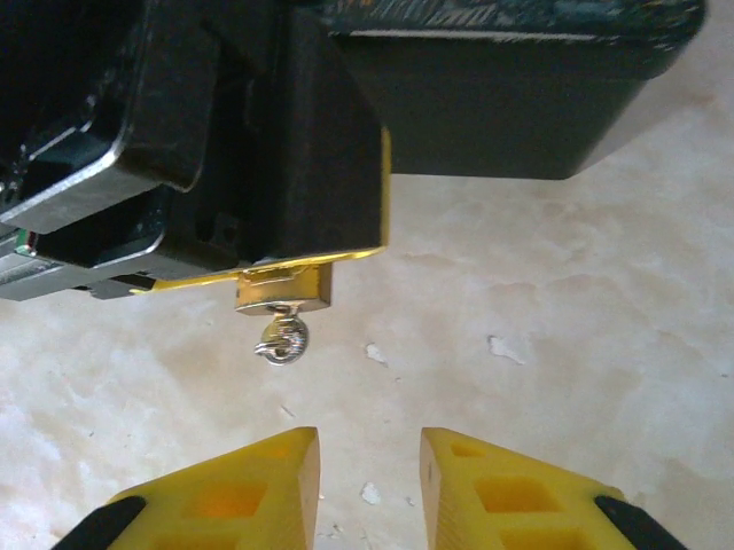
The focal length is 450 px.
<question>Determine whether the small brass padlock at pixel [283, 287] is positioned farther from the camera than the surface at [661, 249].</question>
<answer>no</answer>
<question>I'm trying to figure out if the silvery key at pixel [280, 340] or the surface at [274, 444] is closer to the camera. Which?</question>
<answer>the surface at [274, 444]</answer>
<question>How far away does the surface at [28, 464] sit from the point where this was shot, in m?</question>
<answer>around 0.186 metres</answer>
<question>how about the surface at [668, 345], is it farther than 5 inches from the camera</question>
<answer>yes</answer>
